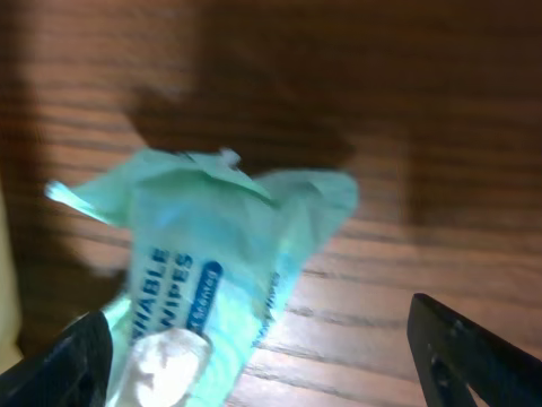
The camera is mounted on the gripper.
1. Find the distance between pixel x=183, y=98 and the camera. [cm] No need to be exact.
11 cm.
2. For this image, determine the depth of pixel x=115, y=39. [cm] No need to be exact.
10 cm or so.
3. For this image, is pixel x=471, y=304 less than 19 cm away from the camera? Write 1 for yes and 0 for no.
1
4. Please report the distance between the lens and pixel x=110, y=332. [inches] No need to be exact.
Depth: 3 in.
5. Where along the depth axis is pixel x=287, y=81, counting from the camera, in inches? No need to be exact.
4 in or so.
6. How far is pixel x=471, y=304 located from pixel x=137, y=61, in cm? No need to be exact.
About 13 cm, straight-line.
